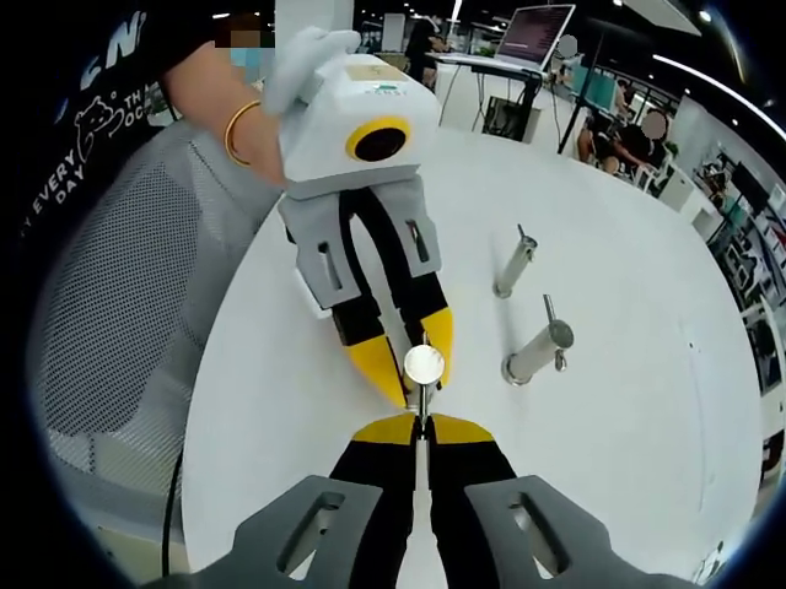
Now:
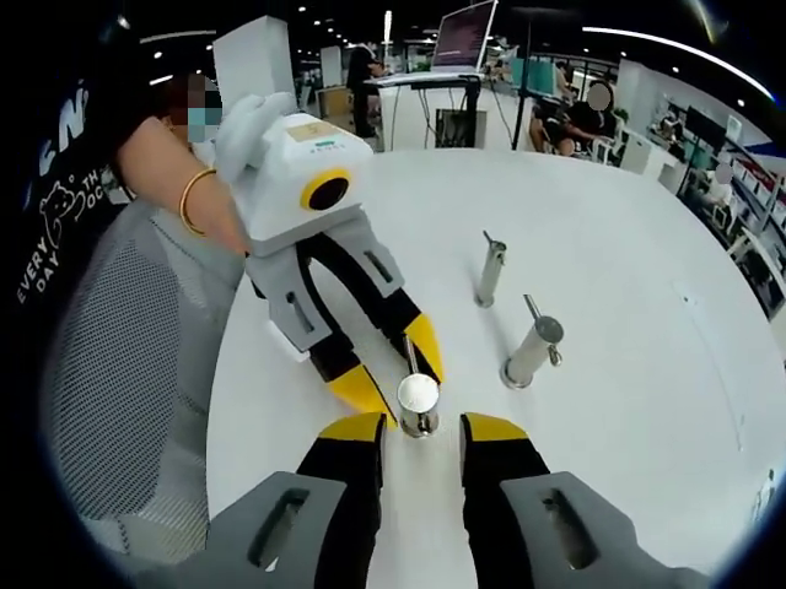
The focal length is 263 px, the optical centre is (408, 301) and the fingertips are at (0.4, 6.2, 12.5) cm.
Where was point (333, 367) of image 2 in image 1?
[354, 332]
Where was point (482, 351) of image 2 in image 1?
[489, 340]
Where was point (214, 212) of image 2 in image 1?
[258, 144]
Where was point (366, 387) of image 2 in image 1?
[385, 360]
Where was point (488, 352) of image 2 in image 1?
[495, 343]
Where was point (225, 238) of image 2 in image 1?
[265, 172]
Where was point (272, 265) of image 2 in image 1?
[308, 210]
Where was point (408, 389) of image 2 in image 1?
[414, 358]
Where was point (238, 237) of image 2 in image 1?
[277, 173]
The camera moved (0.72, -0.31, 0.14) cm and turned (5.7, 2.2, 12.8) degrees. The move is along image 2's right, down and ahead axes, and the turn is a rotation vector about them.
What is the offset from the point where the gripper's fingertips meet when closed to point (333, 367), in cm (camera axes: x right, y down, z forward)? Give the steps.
Match in image 1: (354, 332)
Lens distortion: too large to triangulate
Estimated depth: about 13.5 cm
Right of the camera: about -4.1 cm
Down from the camera: about 3.6 cm
Offset = (right, down, depth) - fingertips = (-4.1, 3.6, 13.5) - (0.4, 6.2, 12.5) = (-4.5, -2.6, 1.0) cm
If I closed now, would that point be between the fingertips? no
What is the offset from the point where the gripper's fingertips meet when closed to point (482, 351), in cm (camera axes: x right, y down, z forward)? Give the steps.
Match in image 1: (489, 340)
Lens distortion: small
With the camera's turn undone = (489, 340) rotated by (-5.7, -2.2, -12.8) degrees = (489, 348)
Shift in x = 489 - 482 = 7 px, too small to triangulate
Estimated depth: about 20.0 cm
Right of the camera: about 5.8 cm
Down from the camera: about 4.0 cm
Offset = (right, down, depth) - fingertips = (5.8, 4.0, 20.0) - (0.4, 6.2, 12.5) = (5.4, -2.2, 7.5) cm
If I closed now, would that point be between the fingertips? no
